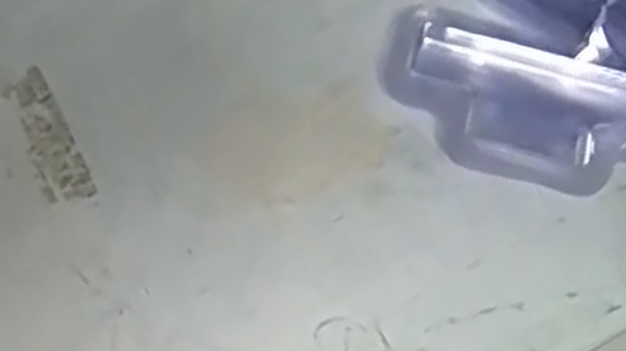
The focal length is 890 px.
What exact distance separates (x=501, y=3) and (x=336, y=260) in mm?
158

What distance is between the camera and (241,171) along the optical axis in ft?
1.323

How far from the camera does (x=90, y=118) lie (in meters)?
0.412

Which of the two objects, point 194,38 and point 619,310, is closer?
point 619,310

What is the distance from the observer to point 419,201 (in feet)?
1.298

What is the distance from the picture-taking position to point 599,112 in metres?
0.407

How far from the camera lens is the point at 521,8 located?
43.5 centimetres

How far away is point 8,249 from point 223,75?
12.7 cm

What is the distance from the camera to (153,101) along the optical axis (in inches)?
16.47

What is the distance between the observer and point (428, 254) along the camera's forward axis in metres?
0.384

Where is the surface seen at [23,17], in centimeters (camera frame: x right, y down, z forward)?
(-14.0, -7.7, 43.8)

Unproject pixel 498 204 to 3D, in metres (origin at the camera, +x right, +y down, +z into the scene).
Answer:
(0.083, 0.013, 0.396)

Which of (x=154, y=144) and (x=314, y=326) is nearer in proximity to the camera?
(x=314, y=326)

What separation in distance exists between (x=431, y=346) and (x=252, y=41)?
17.3 cm

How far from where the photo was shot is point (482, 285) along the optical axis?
37.8 cm

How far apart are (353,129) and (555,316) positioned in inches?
4.88

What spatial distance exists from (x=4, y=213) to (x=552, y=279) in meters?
0.238

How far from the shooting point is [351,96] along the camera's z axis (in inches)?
16.54

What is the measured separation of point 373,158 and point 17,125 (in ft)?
0.529

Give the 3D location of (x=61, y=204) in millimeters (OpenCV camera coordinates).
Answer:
(-109, 12, 388)

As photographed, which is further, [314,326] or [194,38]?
[194,38]
